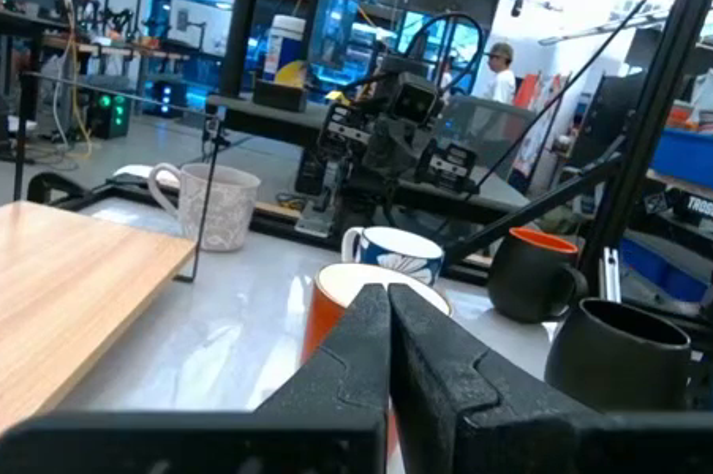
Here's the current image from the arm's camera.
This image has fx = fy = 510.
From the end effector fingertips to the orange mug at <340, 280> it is 24 centimeters.
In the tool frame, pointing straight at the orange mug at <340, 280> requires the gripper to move down.
